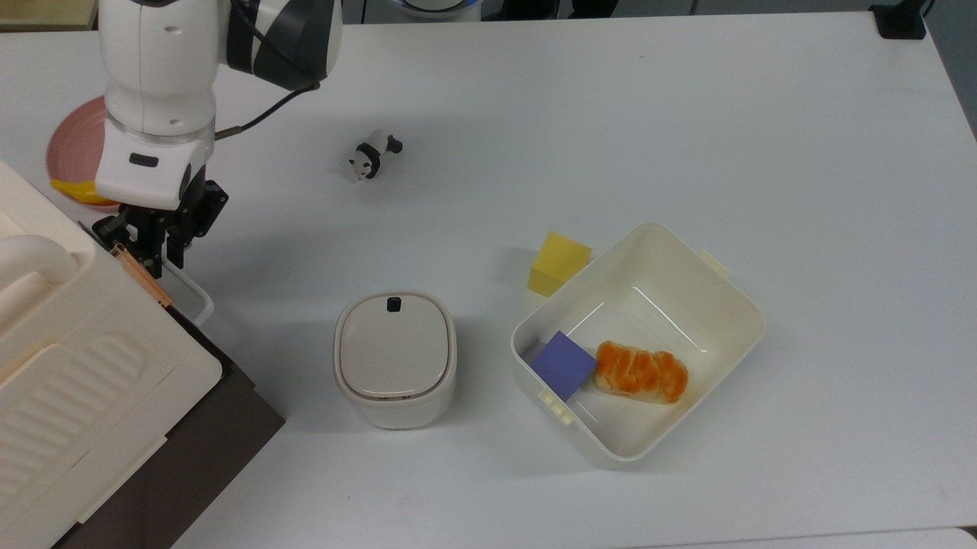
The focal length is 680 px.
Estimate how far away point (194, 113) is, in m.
0.566
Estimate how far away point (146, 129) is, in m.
0.555
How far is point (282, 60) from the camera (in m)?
0.594
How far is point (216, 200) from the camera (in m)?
0.718
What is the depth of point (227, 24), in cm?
57.4
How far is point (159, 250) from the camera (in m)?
0.707
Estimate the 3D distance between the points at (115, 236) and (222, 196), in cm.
11.4
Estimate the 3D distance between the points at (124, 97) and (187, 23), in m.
0.091
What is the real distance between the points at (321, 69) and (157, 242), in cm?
25.1
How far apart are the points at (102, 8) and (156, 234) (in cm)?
24.6
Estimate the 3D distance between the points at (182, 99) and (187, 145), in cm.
4.6
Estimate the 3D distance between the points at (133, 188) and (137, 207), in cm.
9.4
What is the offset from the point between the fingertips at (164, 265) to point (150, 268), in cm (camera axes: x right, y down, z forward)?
-0.3, 0.4, -2.5
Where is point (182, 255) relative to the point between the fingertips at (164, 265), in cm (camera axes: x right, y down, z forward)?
2.4, -1.2, -1.0
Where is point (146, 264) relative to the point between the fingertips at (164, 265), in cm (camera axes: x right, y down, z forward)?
-0.4, -0.1, -3.3
